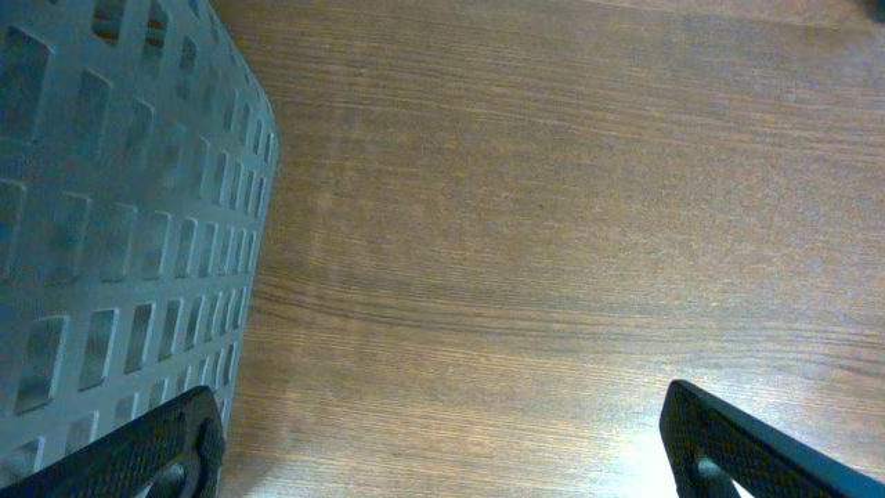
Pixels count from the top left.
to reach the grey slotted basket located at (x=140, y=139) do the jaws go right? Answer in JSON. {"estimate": false}
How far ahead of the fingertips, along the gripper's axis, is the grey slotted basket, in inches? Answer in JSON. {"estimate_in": 4.2}
